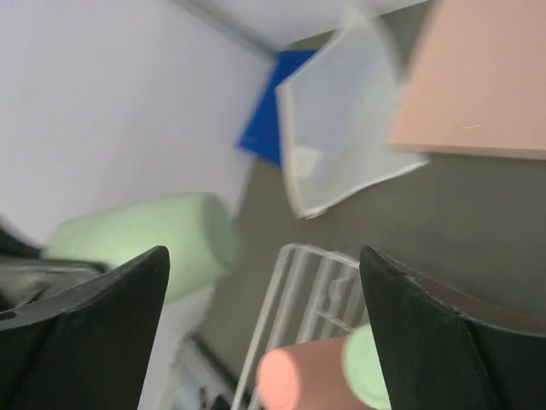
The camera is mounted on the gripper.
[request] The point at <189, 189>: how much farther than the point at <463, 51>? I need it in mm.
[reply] 353
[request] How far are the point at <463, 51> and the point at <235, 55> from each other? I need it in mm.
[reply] 509
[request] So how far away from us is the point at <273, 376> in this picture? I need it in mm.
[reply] 326
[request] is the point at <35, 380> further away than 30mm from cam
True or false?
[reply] True.
